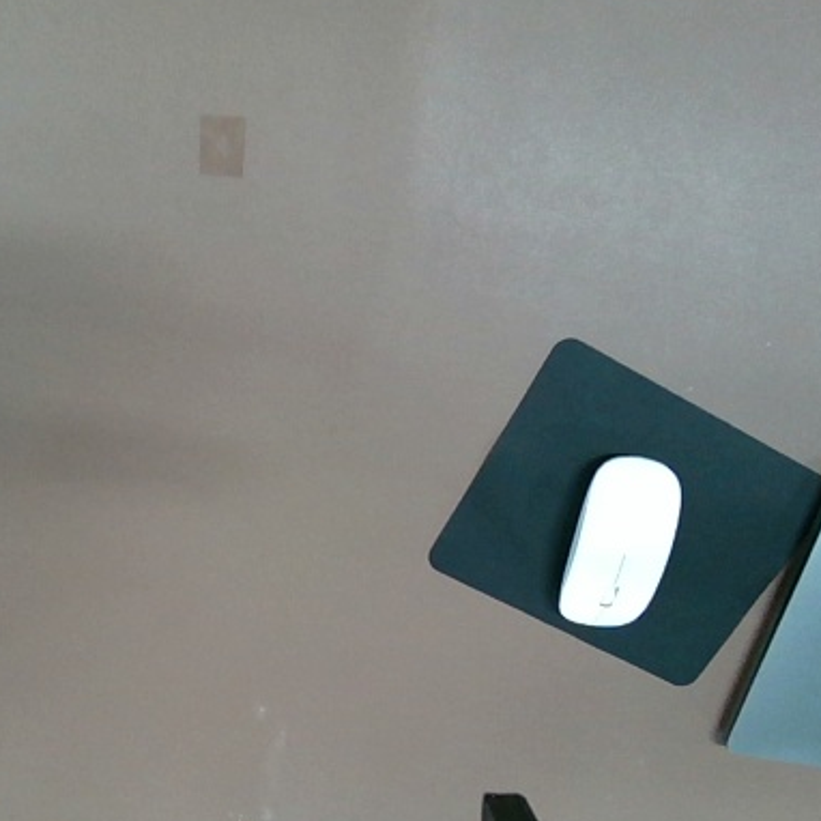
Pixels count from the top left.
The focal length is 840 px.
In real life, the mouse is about 110 mm long.
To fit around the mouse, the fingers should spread 59 mm.
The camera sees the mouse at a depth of 492 mm.
